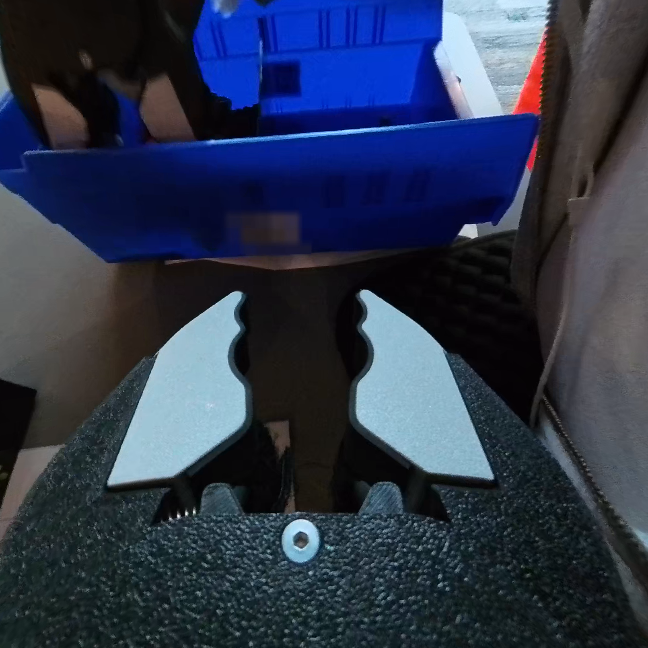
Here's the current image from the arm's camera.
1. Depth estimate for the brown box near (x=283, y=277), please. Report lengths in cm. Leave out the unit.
24.7
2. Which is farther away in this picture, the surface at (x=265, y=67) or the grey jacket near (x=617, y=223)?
surface at (x=265, y=67)
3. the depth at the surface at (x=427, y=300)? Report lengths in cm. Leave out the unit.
22.0
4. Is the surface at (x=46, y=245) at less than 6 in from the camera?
no
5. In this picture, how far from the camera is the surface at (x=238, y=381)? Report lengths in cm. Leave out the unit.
8.2
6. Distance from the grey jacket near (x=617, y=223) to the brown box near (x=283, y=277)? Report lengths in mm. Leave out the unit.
184
